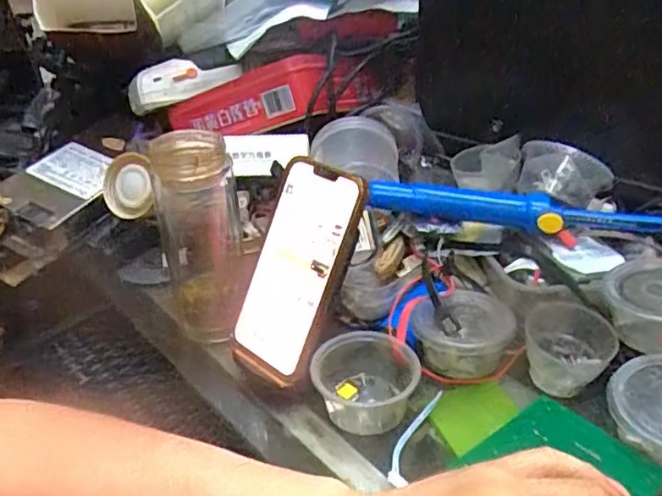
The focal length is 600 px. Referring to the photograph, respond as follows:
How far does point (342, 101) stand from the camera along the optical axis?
652mm

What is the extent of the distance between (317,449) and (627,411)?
0.21 metres

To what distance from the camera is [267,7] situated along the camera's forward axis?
64.0 centimetres

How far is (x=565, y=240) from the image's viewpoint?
0.52 meters

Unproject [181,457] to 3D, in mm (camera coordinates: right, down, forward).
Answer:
(-82, 115, 330)

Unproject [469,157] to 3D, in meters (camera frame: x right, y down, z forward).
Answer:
(0.134, -0.088, 0.580)

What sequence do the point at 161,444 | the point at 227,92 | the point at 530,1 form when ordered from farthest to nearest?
the point at 227,92 → the point at 530,1 → the point at 161,444

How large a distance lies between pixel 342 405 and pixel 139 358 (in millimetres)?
326

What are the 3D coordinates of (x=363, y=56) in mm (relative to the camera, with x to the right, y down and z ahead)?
(33, -196, 611)

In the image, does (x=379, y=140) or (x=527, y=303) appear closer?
(x=527, y=303)

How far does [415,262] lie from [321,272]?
13.3 centimetres

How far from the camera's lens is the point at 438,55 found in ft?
2.16

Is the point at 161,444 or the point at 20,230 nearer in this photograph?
the point at 161,444

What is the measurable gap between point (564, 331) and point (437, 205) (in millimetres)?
150

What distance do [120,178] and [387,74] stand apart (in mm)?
306

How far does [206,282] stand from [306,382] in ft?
0.49

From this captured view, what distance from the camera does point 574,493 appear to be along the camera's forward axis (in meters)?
0.27

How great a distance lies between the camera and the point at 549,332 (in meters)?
0.48

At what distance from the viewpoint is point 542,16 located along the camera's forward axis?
0.55m

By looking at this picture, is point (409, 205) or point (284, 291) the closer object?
point (284, 291)

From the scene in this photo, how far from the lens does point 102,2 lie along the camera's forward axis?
748 millimetres

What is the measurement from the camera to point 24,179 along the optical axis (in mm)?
671

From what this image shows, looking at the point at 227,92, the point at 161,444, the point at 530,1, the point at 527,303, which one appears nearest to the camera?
the point at 161,444
